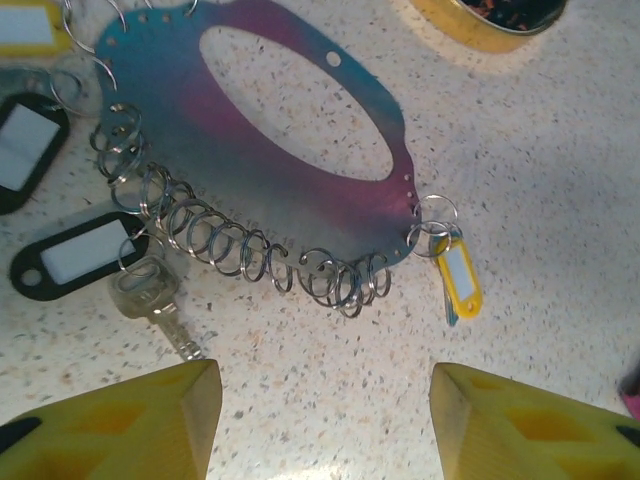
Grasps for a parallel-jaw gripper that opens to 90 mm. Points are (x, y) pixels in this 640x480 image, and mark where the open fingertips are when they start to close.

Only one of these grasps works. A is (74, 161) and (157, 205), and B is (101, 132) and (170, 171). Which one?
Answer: B

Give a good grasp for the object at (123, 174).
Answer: [[95, 143], [163, 174]]

